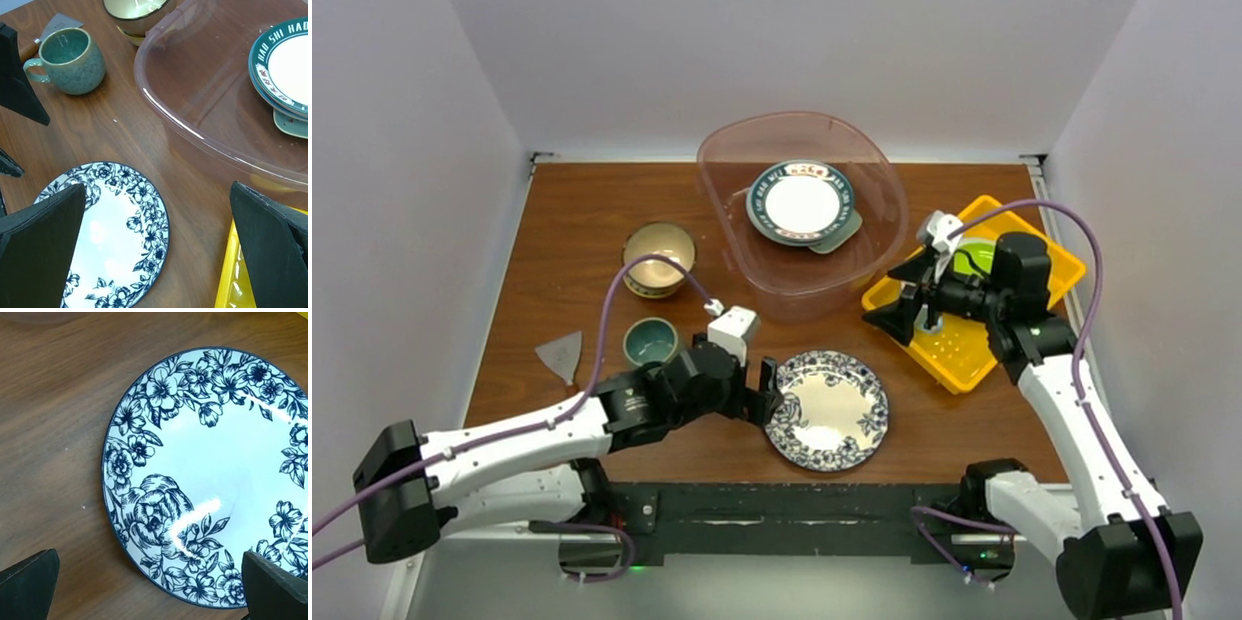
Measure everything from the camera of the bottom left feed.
Q1. How far left or right should I steer the arm to line up with the plate at pixel (219,473)?
A1. From here, 5.6 centimetres right.

Q2. How far ahead of the fingertips is the plate at pixel (219,473), measured along the gripper's pointing direction?
A2. About 12.6 centimetres, forward only.

